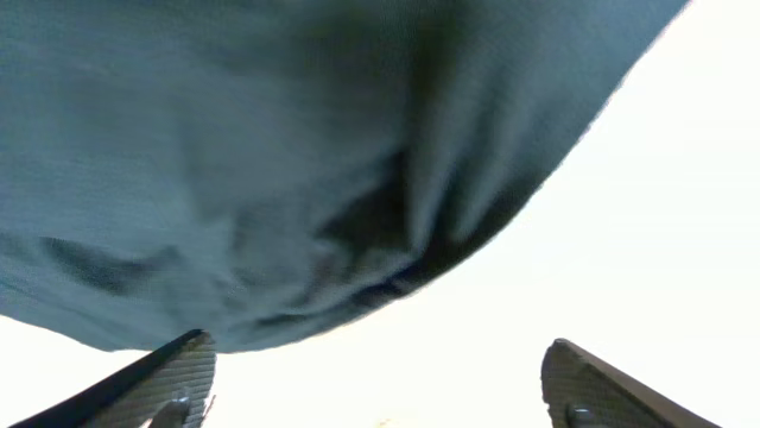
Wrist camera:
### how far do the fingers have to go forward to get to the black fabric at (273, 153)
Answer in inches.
2.8 in

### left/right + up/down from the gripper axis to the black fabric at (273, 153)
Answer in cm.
left by 4.1 cm, up by 2.8 cm

